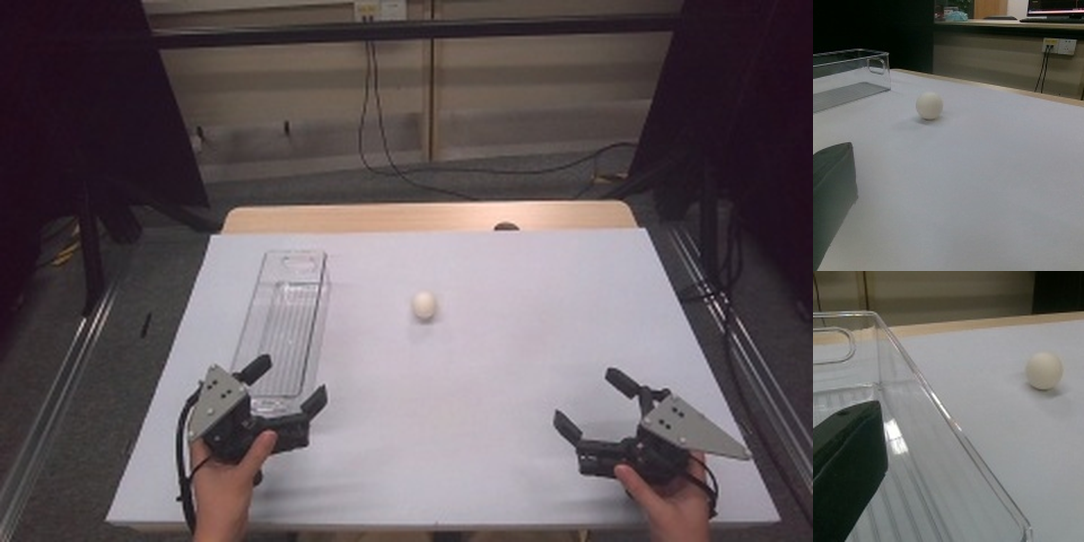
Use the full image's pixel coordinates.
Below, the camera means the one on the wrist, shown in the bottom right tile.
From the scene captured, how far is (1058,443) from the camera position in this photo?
25.5 centimetres

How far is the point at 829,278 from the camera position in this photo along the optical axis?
4.561 ft

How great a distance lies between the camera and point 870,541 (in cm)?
18.7

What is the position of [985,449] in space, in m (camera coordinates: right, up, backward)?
(0.030, -0.034, -0.250)

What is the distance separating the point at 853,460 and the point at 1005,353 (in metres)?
0.354

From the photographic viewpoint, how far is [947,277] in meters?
1.562

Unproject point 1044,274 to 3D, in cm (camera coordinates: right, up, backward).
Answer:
(44.3, 61.3, -137.3)

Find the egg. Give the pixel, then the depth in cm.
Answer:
(1044, 371), 30.6 cm

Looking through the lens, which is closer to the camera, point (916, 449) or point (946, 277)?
point (916, 449)

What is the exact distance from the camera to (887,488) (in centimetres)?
21.6

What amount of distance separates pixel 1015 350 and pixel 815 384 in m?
0.240

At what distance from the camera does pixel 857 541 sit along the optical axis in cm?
18.7

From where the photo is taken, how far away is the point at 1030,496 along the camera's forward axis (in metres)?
0.209

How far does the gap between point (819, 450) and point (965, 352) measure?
34.9 cm

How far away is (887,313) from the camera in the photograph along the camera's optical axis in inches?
61.27

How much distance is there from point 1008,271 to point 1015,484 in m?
1.666

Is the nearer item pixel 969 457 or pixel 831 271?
pixel 969 457
